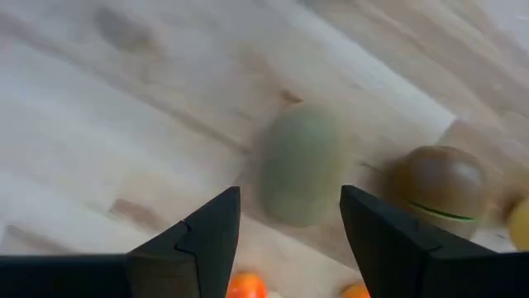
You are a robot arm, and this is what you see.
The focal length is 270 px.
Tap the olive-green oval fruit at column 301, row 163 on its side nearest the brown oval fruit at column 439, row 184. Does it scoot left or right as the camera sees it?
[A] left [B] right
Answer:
A
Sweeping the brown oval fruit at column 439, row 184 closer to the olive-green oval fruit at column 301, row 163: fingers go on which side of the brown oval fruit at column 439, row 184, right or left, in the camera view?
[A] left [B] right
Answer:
B
